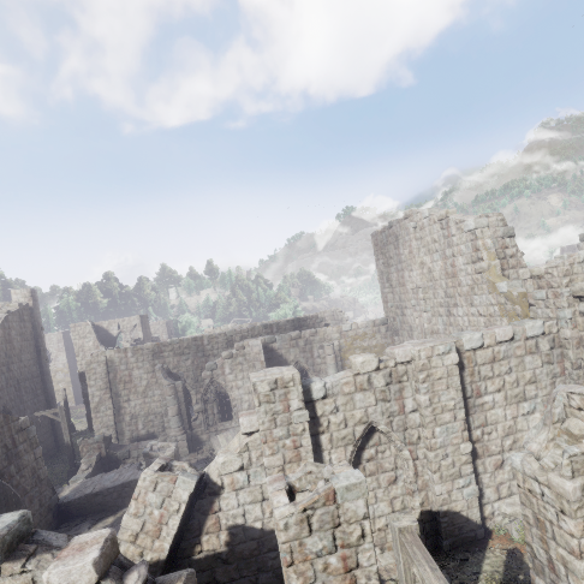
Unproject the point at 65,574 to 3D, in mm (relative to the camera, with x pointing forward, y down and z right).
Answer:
(4844, 3571, -2825)

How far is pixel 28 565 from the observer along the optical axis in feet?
16.0

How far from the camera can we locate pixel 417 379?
421 inches

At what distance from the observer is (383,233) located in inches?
1008

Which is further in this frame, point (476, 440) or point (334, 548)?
point (476, 440)

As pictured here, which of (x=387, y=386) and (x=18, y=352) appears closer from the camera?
(x=387, y=386)

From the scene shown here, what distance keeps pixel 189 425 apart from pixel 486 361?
59.9ft

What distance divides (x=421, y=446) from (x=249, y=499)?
16.8 feet

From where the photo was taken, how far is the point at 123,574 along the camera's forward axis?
524 centimetres

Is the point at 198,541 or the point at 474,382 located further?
the point at 474,382

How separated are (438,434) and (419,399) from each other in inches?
45.5

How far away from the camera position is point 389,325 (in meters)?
25.8

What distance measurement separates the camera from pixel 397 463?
11.0 meters

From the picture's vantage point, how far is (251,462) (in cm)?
1015

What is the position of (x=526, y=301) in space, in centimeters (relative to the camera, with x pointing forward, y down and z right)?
(1344, 36, 864)

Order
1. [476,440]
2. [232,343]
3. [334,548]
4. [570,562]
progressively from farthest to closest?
[232,343]
[476,440]
[570,562]
[334,548]

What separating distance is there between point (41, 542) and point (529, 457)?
7947 mm

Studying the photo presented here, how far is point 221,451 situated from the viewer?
415 inches

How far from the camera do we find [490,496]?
36.2ft

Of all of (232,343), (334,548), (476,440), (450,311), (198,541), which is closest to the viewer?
(334,548)

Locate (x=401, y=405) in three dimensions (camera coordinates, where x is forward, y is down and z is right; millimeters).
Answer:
(10824, 3357, 3241)

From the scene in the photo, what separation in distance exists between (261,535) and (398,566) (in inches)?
270

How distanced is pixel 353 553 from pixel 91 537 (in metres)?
3.70
